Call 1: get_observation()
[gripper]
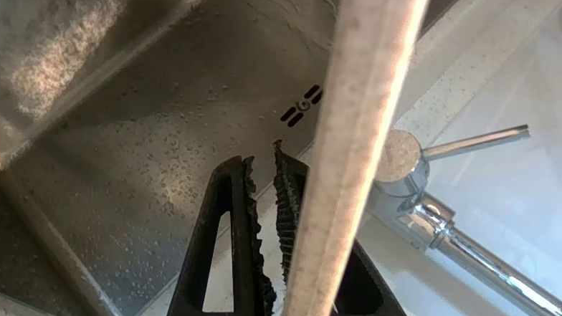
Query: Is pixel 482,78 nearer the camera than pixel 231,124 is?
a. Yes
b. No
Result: b. No
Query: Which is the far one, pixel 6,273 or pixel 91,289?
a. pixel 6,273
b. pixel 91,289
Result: b. pixel 91,289
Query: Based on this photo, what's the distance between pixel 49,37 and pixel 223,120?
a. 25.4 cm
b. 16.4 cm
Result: b. 16.4 cm
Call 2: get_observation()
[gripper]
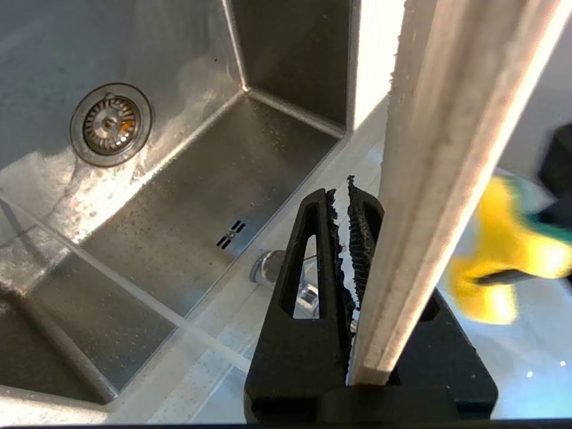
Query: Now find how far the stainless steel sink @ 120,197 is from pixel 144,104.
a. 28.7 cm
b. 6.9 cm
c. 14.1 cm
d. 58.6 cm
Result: c. 14.1 cm
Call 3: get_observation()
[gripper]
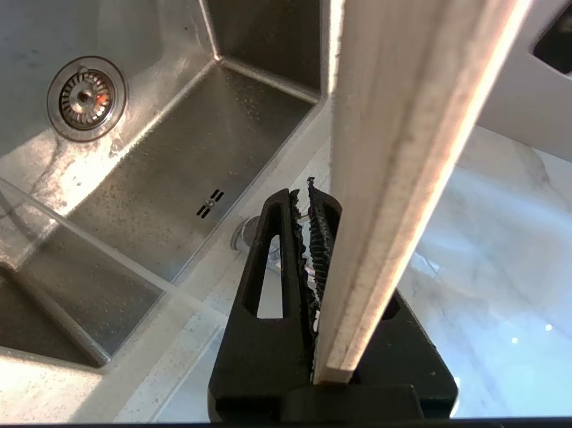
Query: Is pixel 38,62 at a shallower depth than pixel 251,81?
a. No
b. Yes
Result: b. Yes
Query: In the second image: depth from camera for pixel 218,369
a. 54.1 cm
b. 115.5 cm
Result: a. 54.1 cm
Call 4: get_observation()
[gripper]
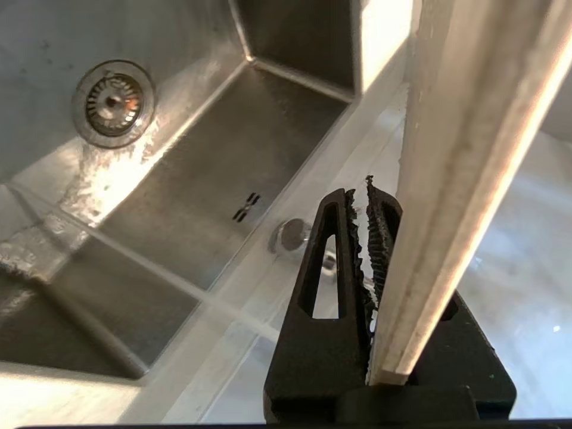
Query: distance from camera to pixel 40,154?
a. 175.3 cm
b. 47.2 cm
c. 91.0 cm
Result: b. 47.2 cm
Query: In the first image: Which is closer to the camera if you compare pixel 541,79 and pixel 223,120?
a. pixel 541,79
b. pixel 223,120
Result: b. pixel 223,120
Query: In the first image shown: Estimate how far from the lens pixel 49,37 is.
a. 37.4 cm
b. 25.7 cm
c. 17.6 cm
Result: a. 37.4 cm
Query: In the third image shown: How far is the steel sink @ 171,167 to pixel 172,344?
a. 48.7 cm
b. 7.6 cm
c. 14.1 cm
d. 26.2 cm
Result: d. 26.2 cm
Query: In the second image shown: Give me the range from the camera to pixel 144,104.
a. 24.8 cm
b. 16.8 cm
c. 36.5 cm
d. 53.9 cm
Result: d. 53.9 cm
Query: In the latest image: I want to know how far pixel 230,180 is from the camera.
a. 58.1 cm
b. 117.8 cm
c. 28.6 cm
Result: a. 58.1 cm
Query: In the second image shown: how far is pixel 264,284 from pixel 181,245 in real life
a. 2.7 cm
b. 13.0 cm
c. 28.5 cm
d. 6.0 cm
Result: b. 13.0 cm
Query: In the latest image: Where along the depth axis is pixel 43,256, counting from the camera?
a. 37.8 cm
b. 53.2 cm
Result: b. 53.2 cm
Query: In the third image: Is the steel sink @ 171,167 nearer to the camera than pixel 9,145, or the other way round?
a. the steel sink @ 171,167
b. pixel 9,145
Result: b. pixel 9,145
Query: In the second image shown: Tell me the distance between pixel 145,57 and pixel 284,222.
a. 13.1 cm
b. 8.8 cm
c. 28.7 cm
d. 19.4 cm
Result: c. 28.7 cm
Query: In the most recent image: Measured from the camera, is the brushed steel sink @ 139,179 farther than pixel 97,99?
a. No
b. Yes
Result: b. Yes
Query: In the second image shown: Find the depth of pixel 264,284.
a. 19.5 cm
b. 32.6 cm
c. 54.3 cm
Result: c. 54.3 cm
